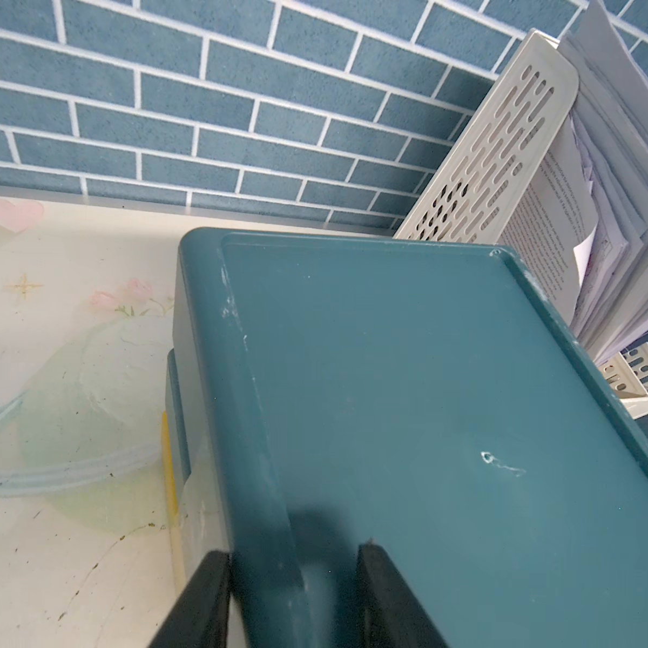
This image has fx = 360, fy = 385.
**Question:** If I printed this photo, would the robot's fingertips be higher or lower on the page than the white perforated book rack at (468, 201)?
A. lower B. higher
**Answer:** A

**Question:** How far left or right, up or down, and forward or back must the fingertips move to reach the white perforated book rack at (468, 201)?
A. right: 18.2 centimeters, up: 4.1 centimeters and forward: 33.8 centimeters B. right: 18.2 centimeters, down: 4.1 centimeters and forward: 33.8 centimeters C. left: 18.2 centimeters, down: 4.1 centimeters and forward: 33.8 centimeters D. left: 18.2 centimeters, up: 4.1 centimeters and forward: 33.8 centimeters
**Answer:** A

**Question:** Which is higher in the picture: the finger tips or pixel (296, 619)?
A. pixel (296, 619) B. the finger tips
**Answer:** B

